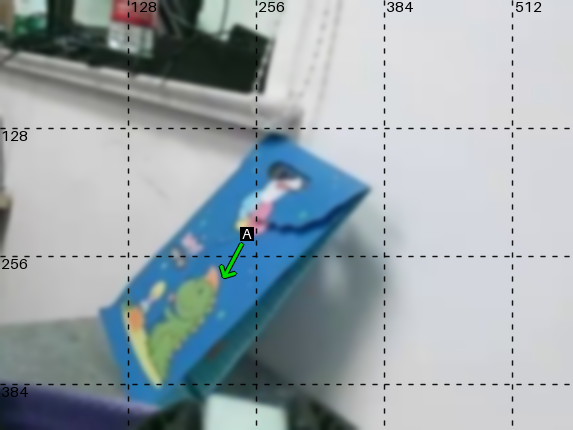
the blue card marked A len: 10.0 inches.
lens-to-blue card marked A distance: 19.3 inches.
